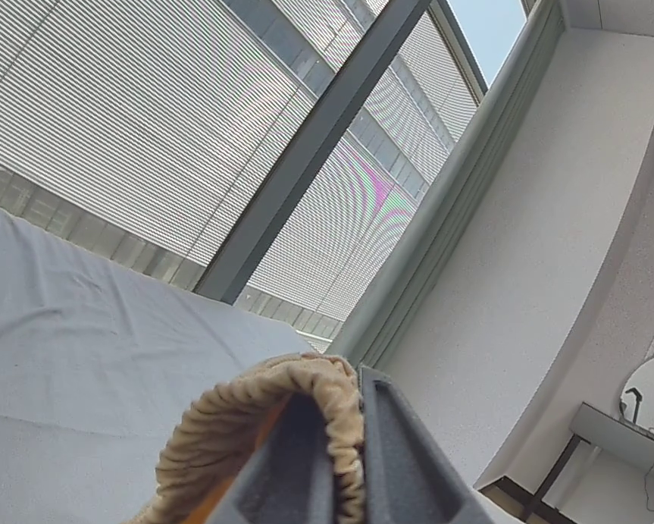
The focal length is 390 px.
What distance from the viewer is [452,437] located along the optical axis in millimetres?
1886

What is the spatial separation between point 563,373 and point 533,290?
0.70 metres

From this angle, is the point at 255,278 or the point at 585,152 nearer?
the point at 255,278

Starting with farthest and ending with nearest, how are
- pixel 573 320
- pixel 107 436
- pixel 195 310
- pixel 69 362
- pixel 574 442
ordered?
pixel 574 442, pixel 573 320, pixel 195 310, pixel 69 362, pixel 107 436

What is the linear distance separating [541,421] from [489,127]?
187.0 centimetres

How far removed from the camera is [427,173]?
199.7 cm

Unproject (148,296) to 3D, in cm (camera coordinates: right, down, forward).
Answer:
(-49.0, 10.8, 105.5)

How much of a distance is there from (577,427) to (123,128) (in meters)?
2.51

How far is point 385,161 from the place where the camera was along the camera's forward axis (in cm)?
175.4

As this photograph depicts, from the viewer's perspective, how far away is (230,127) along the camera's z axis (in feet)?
4.26

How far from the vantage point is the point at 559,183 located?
1.99 metres

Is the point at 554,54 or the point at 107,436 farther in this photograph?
the point at 554,54

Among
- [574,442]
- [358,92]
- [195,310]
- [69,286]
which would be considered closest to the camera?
[69,286]

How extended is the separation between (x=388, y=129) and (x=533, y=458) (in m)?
2.21

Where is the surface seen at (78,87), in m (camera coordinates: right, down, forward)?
(-0.711, -0.456, 0.922)

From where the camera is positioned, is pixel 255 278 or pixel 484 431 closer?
pixel 255 278

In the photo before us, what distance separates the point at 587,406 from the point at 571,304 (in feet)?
2.03

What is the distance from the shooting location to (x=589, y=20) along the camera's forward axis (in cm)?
204.9

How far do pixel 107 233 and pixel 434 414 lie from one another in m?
1.70

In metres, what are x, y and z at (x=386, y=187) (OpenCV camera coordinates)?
(0.281, -0.347, 1.832)

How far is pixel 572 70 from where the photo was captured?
212.3 centimetres

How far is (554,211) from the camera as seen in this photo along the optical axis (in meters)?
1.97

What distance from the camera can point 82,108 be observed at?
0.96m
